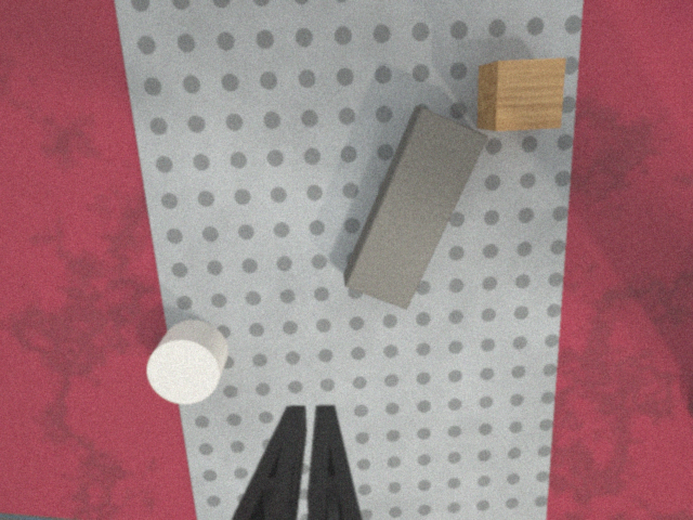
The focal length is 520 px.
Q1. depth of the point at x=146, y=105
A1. 0.284 m

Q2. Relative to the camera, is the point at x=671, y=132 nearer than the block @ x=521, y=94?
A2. nope

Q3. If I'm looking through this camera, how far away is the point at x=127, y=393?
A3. 0.335 m

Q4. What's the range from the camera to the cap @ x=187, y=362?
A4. 0.295 m

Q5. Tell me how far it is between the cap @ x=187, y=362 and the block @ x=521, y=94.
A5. 0.227 m

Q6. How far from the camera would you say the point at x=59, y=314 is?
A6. 0.318 m

